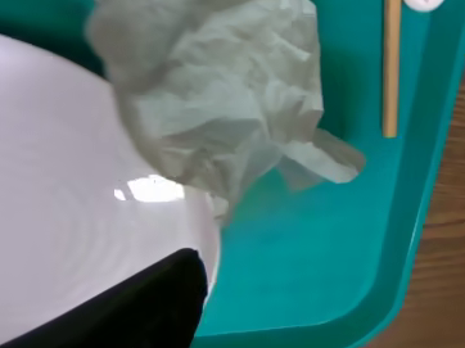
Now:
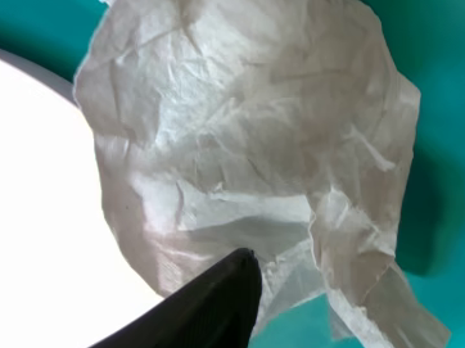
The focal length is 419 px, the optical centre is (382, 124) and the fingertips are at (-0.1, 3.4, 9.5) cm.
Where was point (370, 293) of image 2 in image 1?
[314, 136]
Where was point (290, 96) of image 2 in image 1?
[228, 21]
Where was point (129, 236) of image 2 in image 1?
[138, 140]
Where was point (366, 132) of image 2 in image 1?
[286, 37]
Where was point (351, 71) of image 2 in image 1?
out of view
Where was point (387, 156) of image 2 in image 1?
[303, 49]
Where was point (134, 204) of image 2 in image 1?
[136, 118]
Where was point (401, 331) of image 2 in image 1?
[336, 152]
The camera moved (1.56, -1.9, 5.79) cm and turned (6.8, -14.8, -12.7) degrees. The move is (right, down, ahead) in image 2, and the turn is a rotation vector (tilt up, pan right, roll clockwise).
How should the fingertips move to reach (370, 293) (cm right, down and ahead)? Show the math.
Match in image 1: (314, 136)
Lens distortion: small
Corrected for the turn = (314, 136) rotated by (-6.8, 14.8, 12.7) degrees = (416, 182)
Parallax in y = 182 - 293 = -111 px
Pixels from centre = 182 - 124 = 58 px
Depth = (focal length * move down - pixels from centre * move ahead) / parallax = (419 * (-1.9) - 58 * 5.79) / (-111) = (-796.1 - 335.82) / (-111) = -1131.92 / (-111) = 10.2 cm
Right of the camera = (x - centre x) * depth / focal length = (370 - 382) * 10.2 / 419 = -0.3 cm
Down from the camera = (y - centre y) * depth / focal length = (293 - 124) * 10.2 / 419 = 4.1 cm
From the fingertips = (right, down, depth) - fingertips = (-0.3, 4.1, 10.2) - (-0.1, 3.4, 9.5) = (-0.2, 0.7, 0.7) cm
Between the fingers? yes
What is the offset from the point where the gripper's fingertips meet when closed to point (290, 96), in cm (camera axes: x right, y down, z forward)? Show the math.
Match in image 1: (228, 21)
Lens distortion: small
Corrected for the turn = (228, 21) rotated by (-6.8, 14.8, 12.7) degrees = (363, 59)
Parallax in x = 363 - 290 = 73 px
Pixels from centre = 363 - 382 = -19 px
Depth = (focal length * move right - pixels from centre * move ahead) / parallax = (419 * 1.56 - (-19) * 5.79) / 73 = (653.64 - (-110.01)) / 73 = 763.65 / 73 = 10.5 cm
Right of the camera = (x - centre x) * depth / focal length = (290 - 382) * 10.5 / 419 = -2.3 cm
Down from the camera = (y - centre y) * depth / focal length = (96 - 124) * 10.5 / 419 = -0.7 cm
From the fingertips = (right, down, depth) - fingertips = (-2.3, -0.7, 10.5) - (-0.1, 3.4, 9.5) = (-2.2, -4.1, 1.0) cm
Between the fingers? no
